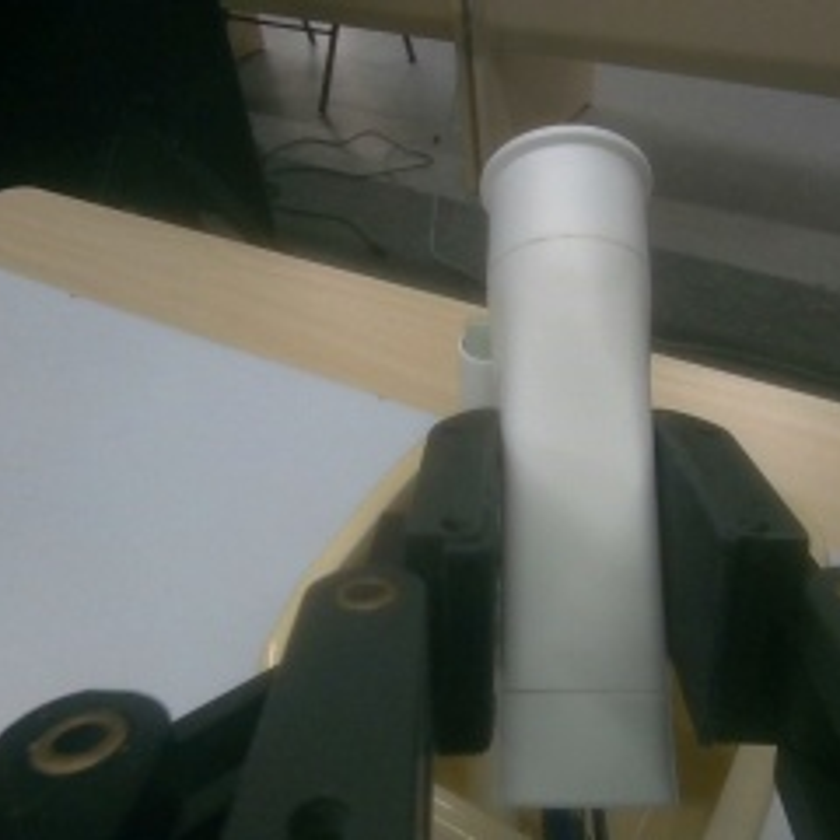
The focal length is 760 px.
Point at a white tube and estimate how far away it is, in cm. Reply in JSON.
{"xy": [582, 698], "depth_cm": 8.5}
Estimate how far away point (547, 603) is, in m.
0.09
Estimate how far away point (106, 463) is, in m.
0.32
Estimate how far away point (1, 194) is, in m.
0.54
